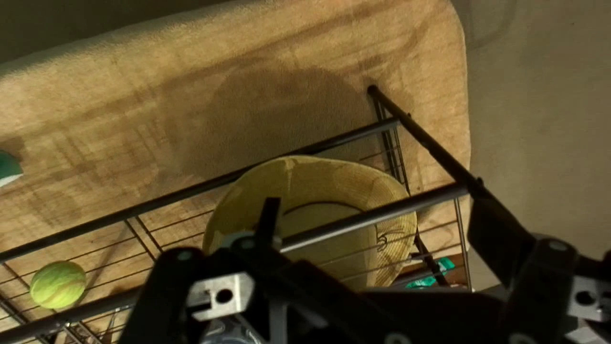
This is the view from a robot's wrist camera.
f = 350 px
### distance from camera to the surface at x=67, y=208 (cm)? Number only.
62

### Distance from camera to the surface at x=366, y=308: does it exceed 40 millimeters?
yes

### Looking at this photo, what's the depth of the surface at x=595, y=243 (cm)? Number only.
197

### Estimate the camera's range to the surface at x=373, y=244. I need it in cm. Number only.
45

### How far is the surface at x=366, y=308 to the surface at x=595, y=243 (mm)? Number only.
2504

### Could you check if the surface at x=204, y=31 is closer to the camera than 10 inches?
no

